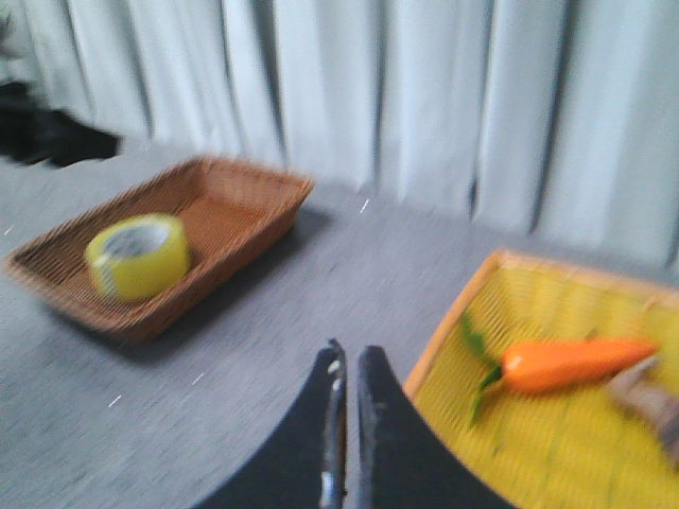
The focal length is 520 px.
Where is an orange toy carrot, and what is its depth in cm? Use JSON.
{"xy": [532, 366], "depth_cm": 45.8}
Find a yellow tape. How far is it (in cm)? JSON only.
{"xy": [138, 257], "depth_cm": 59.9}
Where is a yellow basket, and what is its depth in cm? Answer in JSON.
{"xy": [562, 450], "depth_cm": 42.5}
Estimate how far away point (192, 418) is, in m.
0.488
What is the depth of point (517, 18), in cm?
56.5
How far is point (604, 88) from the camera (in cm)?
57.5
